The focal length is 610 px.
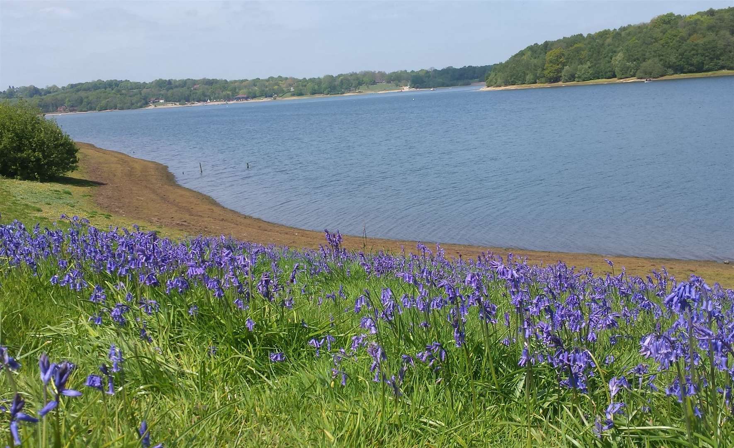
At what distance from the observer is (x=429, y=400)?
4238 millimetres

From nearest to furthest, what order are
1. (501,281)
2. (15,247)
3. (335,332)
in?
(335,332)
(15,247)
(501,281)

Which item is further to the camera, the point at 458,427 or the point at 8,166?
the point at 8,166

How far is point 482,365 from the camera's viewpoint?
4551 mm

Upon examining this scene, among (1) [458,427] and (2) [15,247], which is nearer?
(1) [458,427]

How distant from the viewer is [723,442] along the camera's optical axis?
3314mm

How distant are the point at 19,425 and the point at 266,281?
273 centimetres

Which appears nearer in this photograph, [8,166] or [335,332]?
[335,332]

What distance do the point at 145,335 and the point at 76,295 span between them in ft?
4.72

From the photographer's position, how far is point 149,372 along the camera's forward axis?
4.43 m

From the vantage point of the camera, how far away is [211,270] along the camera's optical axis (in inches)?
279

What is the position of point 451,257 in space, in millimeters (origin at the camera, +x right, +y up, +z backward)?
(2639, -1057, -18969)

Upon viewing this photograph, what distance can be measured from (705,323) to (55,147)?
34.4 metres

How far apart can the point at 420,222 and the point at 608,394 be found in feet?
72.6

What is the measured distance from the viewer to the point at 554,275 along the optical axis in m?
8.16

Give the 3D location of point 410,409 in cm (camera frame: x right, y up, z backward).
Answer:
(29, -124, -407)

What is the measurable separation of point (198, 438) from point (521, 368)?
7.58 ft

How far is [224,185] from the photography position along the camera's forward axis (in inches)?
1543

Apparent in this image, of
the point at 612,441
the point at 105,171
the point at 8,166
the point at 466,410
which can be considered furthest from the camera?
the point at 105,171

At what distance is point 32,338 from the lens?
5035 mm

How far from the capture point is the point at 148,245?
5758 mm

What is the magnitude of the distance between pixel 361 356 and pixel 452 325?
0.94m

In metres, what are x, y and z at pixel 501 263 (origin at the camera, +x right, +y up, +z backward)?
(0.90, -0.26, -4.03)
